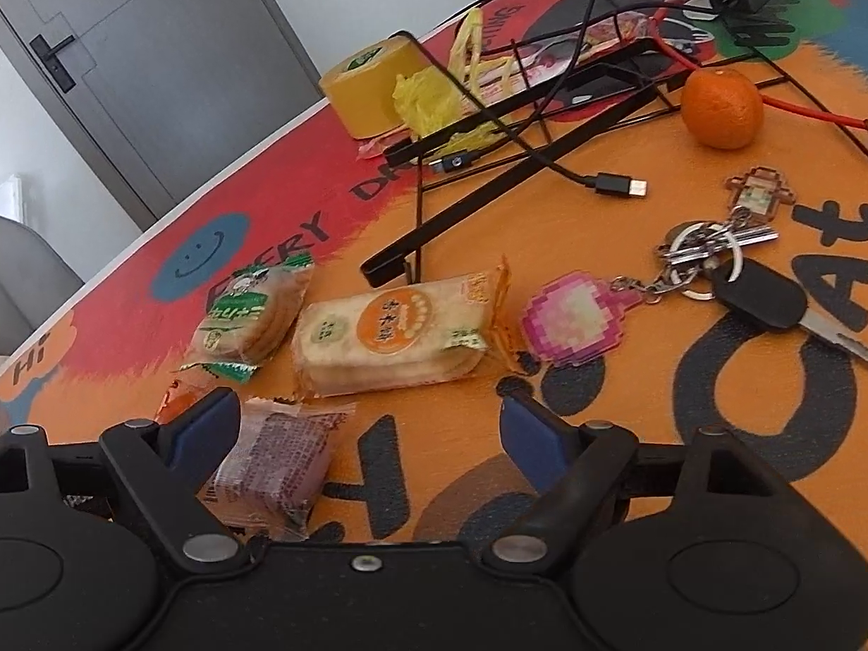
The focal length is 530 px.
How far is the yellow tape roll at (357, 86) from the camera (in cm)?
39.2
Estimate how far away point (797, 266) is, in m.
0.149
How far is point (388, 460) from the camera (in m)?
0.184
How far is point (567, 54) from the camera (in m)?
0.317
